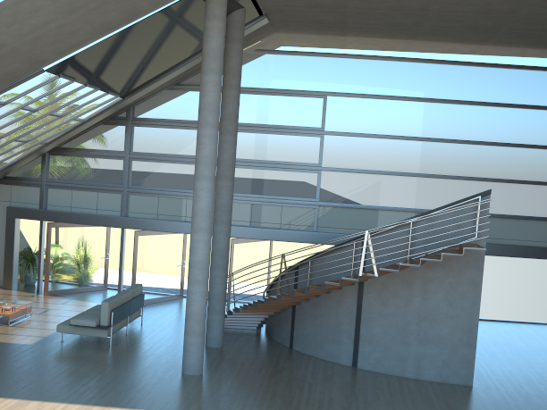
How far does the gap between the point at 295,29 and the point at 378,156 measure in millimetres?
3769

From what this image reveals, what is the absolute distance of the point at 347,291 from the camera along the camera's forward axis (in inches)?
614

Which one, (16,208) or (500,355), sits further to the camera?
(16,208)

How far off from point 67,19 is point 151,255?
945 cm

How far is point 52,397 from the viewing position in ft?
39.2

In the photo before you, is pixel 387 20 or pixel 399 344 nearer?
pixel 399 344

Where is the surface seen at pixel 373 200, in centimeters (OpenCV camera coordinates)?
(248, -11, 2010)

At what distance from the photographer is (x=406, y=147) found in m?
20.1

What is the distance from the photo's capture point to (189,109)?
20211mm

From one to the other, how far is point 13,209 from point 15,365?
330 inches

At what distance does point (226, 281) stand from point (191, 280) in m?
2.47

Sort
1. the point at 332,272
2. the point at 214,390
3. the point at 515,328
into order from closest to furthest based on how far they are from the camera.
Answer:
the point at 214,390
the point at 332,272
the point at 515,328

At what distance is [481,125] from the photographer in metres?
20.2

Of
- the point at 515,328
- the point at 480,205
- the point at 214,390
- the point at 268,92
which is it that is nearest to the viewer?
the point at 214,390

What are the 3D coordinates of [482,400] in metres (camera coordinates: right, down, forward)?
(3.59, 3.38, 13.88)

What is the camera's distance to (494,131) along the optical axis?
20239mm

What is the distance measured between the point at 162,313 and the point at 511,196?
923 cm

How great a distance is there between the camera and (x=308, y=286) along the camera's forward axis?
1474 cm

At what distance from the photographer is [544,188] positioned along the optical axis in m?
20.4

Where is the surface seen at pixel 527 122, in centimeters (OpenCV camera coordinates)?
(630, -203, 2029)

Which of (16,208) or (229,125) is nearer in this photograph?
(229,125)

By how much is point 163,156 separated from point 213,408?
9.50 m

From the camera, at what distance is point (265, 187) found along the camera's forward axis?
2010cm
